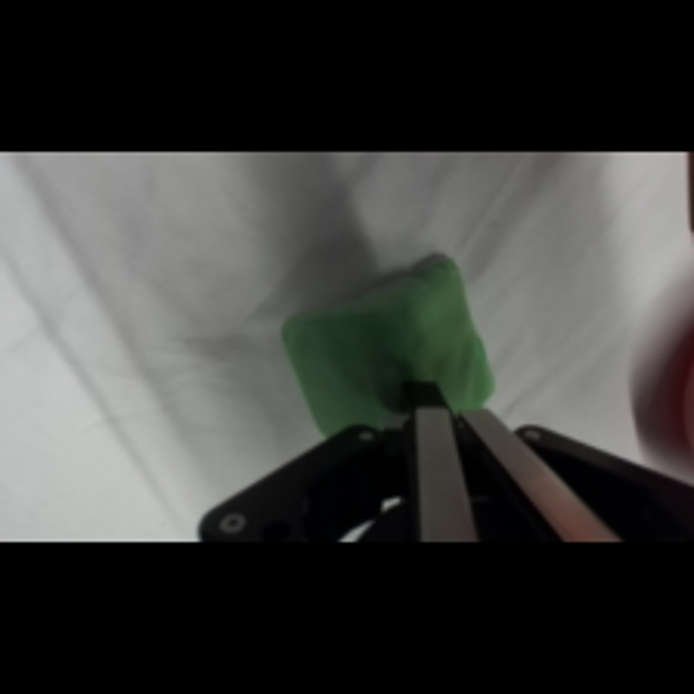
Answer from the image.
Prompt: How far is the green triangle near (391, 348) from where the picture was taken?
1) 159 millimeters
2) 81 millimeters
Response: 1) 159 millimeters

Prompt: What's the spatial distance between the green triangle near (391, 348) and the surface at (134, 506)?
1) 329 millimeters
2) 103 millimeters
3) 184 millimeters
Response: 3) 184 millimeters

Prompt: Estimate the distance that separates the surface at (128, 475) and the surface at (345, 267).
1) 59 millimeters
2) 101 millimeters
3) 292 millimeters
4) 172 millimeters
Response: 4) 172 millimeters

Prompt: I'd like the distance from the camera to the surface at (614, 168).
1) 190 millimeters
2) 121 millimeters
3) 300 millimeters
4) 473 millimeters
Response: 1) 190 millimeters

